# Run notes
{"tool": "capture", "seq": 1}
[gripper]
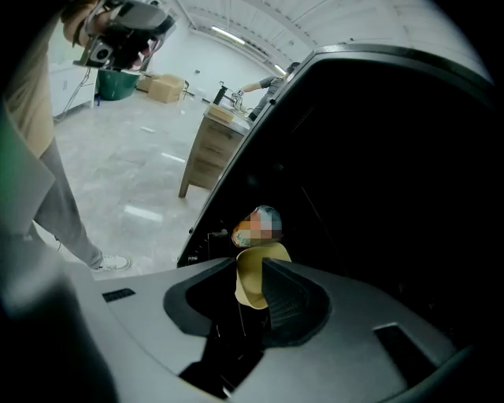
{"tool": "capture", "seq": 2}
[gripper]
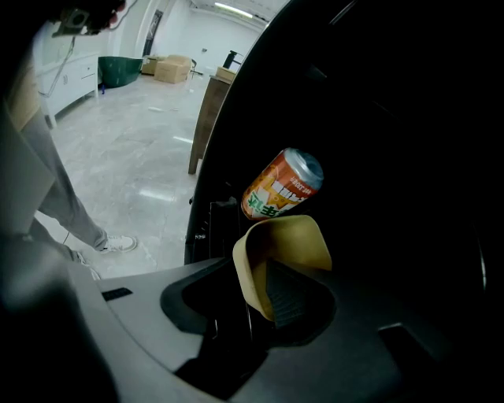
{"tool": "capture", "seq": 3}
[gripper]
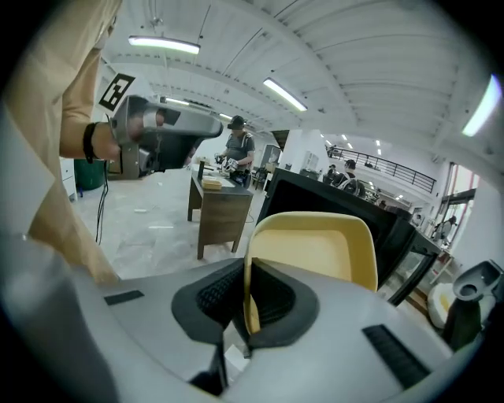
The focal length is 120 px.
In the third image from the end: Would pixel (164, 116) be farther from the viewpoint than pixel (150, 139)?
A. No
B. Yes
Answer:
B
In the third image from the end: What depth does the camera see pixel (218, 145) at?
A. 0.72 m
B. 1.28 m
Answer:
A
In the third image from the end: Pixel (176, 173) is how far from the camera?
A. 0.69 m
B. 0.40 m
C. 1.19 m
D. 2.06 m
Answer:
C
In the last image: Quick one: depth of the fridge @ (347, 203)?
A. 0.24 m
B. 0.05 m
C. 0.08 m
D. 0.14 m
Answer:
A
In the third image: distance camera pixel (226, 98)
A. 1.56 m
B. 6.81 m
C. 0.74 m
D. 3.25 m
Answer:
D
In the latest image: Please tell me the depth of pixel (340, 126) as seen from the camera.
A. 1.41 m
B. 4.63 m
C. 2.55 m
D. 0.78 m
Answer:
C
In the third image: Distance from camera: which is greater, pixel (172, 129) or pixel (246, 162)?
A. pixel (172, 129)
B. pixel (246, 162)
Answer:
B
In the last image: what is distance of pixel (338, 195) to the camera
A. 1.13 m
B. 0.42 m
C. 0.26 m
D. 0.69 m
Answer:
C
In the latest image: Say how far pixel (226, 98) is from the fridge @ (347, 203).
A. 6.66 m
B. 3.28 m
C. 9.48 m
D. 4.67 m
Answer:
D
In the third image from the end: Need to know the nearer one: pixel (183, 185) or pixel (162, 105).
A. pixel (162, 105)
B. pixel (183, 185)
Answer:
B
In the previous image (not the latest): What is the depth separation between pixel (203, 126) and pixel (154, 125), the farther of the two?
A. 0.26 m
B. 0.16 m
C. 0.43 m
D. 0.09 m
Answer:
C
